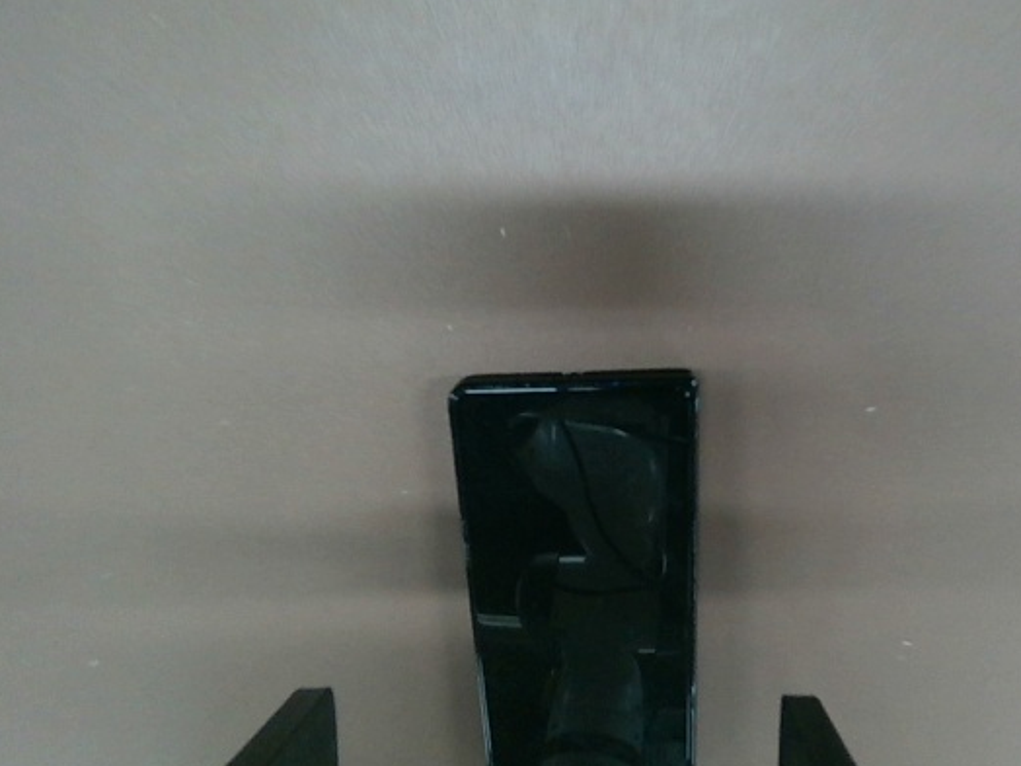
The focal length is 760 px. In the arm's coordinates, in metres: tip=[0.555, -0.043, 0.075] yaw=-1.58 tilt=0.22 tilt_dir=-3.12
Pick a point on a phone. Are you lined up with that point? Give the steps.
Phone: pixel (575, 593)
Where the gripper would land: (575, 555)
Offset right in the picture ≈ -0.001 m
Offset up in the picture ≈ -0.014 m
Picture right, in the arm's axes = (cos(yaw), sin(yaw)) = (cos(-1.58), sin(-1.58)) = (-0.009, -1.000)
Picture up, in the arm's axes = (-sin(yaw), cos(yaw)) = (1.000, -0.009)
Move = offset right × picture right + offset up × picture up = -0.001 × (-0.009, -1.000) + (-0.014) × (1.000, -0.009) = (-0.014, 0.001) m
Target = tip + move = (0.555, -0.043) + (-0.014, 0.001) = (0.541, -0.042) m
Distance to move = √((-0.014)² + 0.001²) = 0.014 m
Lined up (within 0.02 m)? 0.014 < 0.02, so yes
